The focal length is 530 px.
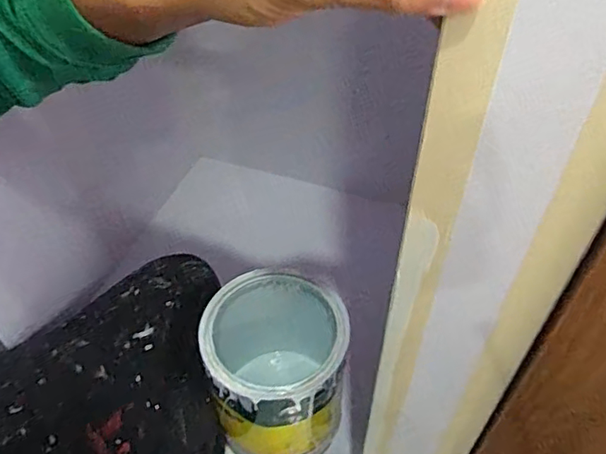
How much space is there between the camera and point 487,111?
216mm

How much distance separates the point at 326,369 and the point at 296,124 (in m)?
0.521

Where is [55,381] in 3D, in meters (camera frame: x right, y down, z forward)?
(-0.275, 0.171, 0.613)

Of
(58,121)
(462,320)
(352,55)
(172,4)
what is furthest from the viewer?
(352,55)

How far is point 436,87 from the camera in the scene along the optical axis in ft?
0.710

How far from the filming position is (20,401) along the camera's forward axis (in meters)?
0.598

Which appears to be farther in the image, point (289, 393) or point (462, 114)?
point (289, 393)

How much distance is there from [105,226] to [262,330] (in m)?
0.287

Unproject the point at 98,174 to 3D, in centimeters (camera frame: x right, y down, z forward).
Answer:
(-29.5, -7.7, 77.6)

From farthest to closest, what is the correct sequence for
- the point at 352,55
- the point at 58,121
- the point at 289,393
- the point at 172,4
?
1. the point at 352,55
2. the point at 58,121
3. the point at 289,393
4. the point at 172,4

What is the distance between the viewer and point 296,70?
2.918 feet

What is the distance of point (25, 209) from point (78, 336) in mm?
203

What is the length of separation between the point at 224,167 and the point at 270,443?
0.546 metres

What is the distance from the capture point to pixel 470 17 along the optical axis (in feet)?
0.630

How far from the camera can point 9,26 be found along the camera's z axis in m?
0.282

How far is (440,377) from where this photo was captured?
393 millimetres

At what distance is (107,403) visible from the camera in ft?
1.941

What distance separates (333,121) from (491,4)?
76.7 cm

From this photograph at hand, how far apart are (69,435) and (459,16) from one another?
0.560 metres

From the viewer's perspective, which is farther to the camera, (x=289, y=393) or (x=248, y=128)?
(x=248, y=128)

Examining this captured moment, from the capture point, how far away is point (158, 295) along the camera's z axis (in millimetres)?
680

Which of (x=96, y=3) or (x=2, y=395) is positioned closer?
(x=96, y=3)

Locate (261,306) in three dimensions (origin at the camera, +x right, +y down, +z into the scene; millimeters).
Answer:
(-53, 104, 707)
